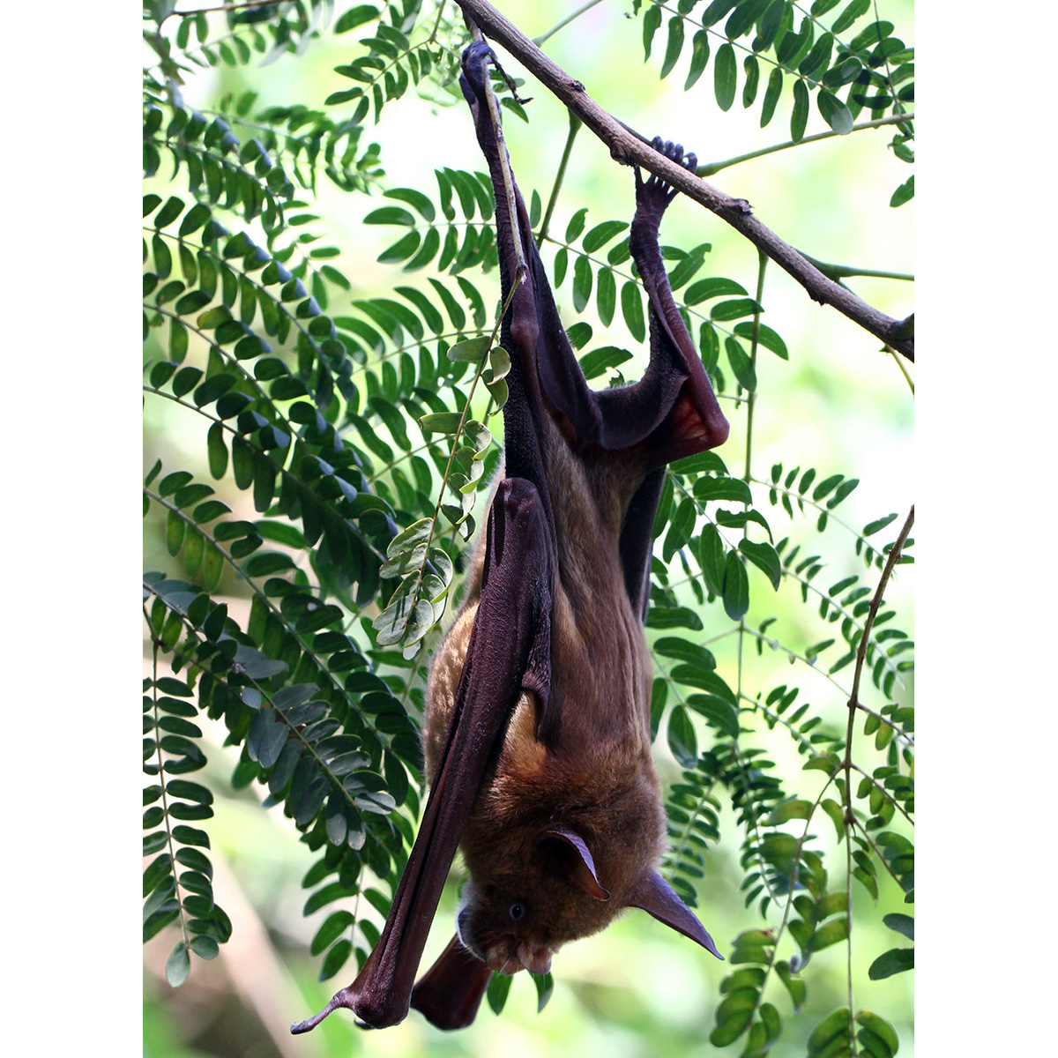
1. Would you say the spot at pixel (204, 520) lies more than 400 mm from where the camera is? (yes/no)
no
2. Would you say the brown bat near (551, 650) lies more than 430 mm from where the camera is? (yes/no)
no
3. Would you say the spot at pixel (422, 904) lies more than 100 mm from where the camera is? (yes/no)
yes
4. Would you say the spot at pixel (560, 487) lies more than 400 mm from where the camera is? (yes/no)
no
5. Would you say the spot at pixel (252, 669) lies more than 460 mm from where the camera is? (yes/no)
no
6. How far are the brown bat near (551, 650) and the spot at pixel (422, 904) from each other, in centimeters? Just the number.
4.4
